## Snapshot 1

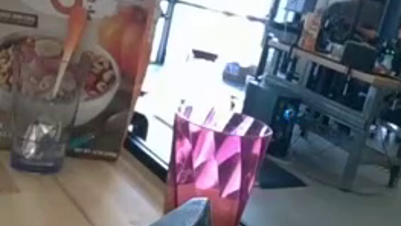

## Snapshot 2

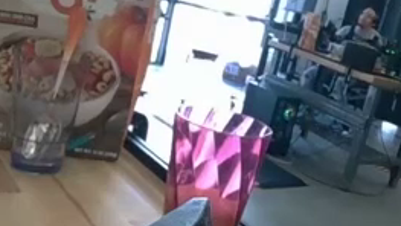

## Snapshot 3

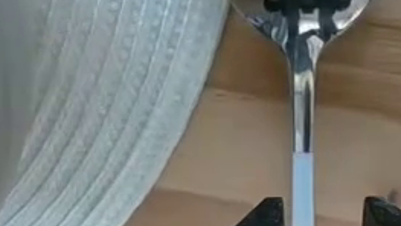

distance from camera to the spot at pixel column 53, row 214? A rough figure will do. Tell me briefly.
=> Maybe 15 centimeters.
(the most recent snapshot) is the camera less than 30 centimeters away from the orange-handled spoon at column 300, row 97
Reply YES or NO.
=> YES
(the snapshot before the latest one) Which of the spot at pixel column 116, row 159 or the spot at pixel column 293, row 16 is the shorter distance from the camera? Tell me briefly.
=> Going with the spot at pixel column 116, row 159.
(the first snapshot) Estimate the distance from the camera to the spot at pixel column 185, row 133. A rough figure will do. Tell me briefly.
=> About 44 centimeters.
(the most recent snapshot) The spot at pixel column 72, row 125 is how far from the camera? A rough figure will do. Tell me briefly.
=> Looks like 14 centimeters.
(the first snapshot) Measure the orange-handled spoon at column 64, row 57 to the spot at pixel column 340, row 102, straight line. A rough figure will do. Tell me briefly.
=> 316 centimeters
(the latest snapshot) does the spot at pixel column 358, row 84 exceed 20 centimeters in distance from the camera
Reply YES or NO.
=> NO
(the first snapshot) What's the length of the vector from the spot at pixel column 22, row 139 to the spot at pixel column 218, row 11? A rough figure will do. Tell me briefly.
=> 454 centimeters or so.
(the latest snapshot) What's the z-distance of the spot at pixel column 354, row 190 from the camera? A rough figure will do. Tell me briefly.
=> Approximately 13 centimeters.
